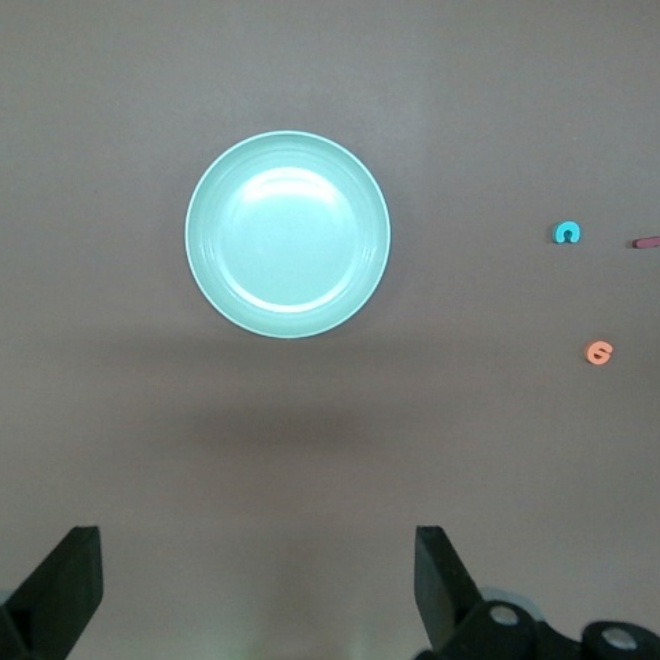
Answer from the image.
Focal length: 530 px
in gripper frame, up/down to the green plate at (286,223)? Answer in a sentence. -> Shift 5.6 inches up to line up.
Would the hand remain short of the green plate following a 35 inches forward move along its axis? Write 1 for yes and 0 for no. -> 0
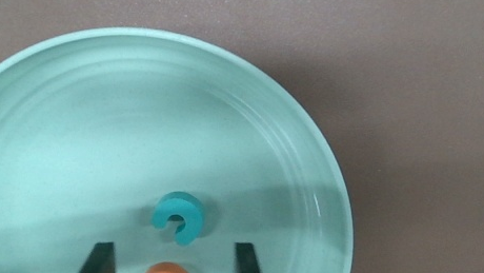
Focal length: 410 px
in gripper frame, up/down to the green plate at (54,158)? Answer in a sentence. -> Shift 1.4 inches up to line up.
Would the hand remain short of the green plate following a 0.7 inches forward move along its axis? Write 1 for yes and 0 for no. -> 1
